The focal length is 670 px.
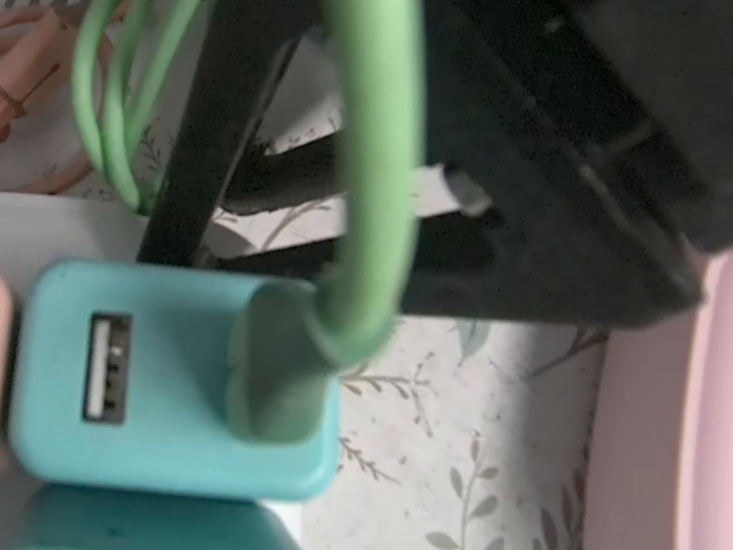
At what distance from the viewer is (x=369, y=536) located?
0.162 m

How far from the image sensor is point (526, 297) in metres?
0.098

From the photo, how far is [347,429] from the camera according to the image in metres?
0.165

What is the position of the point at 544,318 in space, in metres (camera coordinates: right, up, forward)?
(0.021, -0.005, 0.100)

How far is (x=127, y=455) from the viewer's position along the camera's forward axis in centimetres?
8.1

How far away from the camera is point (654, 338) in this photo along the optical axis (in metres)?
0.174

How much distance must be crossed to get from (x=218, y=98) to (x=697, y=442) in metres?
0.117

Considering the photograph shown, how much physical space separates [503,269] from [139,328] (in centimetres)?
4.7

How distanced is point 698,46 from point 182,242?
0.246 feet

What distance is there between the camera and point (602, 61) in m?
0.076

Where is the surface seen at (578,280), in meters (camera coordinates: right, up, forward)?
(0.023, 0.000, 0.093)

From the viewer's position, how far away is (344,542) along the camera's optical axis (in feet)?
0.523

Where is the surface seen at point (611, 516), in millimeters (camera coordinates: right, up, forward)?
(47, -47, 169)

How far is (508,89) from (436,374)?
0.105 m

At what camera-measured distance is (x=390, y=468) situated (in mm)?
167

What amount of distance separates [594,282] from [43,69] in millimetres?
115

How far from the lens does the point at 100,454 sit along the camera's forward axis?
80 millimetres

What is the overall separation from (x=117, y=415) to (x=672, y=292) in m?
0.065
